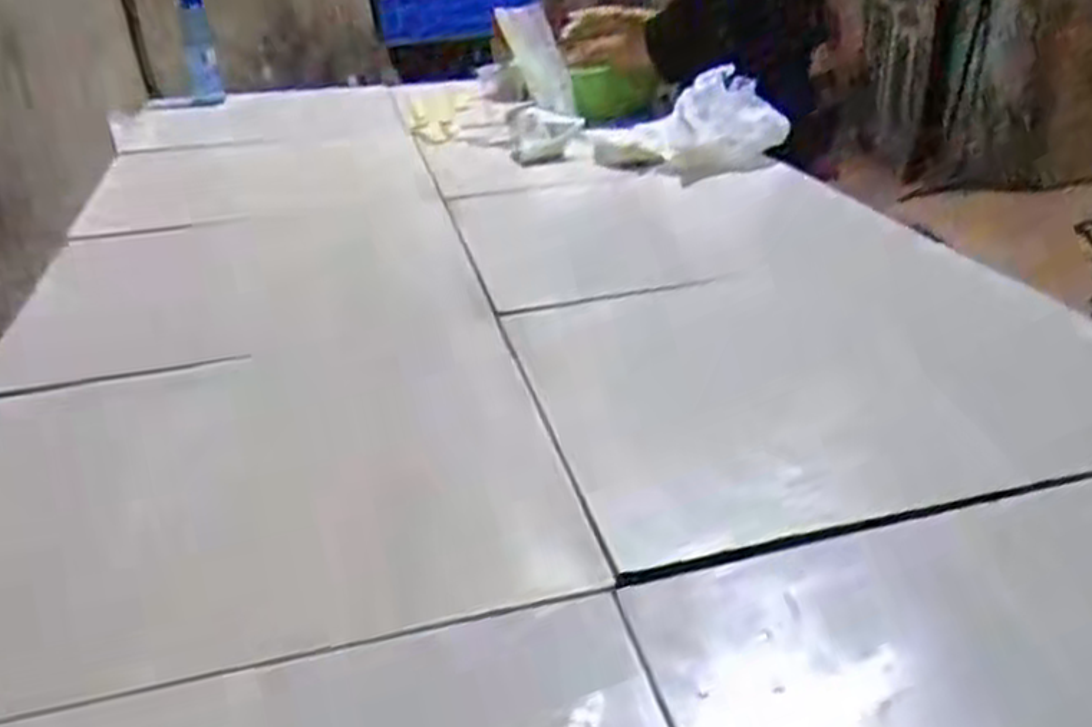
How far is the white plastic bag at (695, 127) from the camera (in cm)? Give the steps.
Edges: (597, 163), (754, 84)
True size: about 26.5 cm
Size in pixels = sqrt((754 - 597)^2 + (163 - 84)^2) = 176 px
Focal length: about 1100 px
Depth = focal length * true size / size in pixels = 1100 * 26.5 / 176 = 165.6 cm
